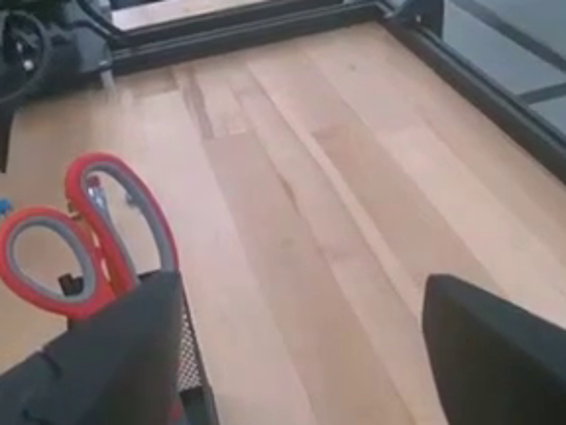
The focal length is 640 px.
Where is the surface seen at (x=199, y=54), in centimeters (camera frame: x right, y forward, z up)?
(-8.9, 67.7, 16.7)

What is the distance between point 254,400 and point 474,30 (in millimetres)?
2349

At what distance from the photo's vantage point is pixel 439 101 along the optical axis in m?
0.571

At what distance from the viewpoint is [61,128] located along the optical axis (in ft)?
1.938

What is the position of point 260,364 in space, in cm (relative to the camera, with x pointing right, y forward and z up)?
(-1.3, 36.7, -8.7)

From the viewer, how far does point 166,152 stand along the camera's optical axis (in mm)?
544

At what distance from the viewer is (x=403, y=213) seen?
1.506 ft

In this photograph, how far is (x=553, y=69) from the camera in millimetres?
2171

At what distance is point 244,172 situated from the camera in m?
0.514

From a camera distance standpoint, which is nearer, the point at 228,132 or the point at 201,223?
the point at 201,223

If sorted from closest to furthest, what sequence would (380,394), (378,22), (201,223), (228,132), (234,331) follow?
(380,394) → (234,331) → (201,223) → (228,132) → (378,22)

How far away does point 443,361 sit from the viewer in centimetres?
10.0

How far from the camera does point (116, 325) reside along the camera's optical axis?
0.084m

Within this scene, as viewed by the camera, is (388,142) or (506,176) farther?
(388,142)

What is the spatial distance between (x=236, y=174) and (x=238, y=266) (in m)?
0.105

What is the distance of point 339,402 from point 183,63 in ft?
1.432

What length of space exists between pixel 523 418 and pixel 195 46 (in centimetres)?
64.0

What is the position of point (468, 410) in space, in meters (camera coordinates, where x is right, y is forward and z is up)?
(0.026, 0.091, -0.028)

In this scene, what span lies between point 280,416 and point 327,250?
0.130 meters

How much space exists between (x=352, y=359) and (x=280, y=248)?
10.3cm

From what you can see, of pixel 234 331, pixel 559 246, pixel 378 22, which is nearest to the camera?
pixel 234 331

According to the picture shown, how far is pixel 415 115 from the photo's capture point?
21.93 inches

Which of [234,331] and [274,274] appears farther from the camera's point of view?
[274,274]
